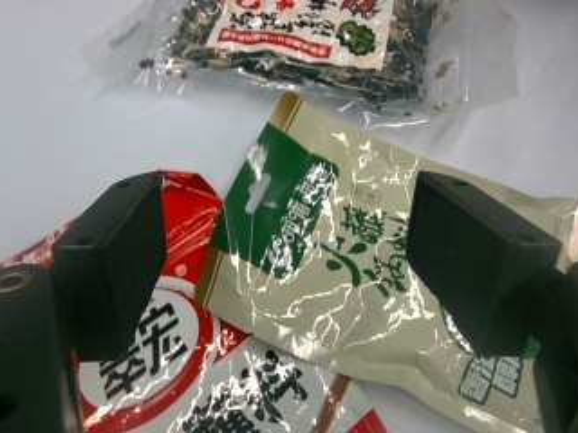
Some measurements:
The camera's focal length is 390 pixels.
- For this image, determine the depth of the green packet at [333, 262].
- 20.1cm.
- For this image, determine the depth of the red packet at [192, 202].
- 20.8cm.
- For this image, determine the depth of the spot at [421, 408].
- 17.7cm.
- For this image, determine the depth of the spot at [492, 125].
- 25.5cm.
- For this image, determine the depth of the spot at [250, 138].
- 24.6cm.
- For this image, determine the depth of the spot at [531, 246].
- 7.7cm.
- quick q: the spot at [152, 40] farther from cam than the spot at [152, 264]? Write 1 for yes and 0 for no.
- 1
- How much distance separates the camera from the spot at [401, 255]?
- 20.6cm.
